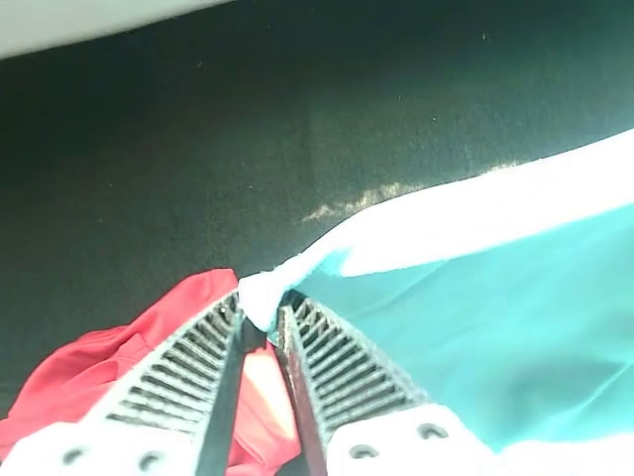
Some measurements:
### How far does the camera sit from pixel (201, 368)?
approx. 9.6 centimeters

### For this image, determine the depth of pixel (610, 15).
approx. 29.5 centimeters

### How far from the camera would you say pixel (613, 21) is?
approx. 29.4 centimeters

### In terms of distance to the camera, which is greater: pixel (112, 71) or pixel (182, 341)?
pixel (112, 71)

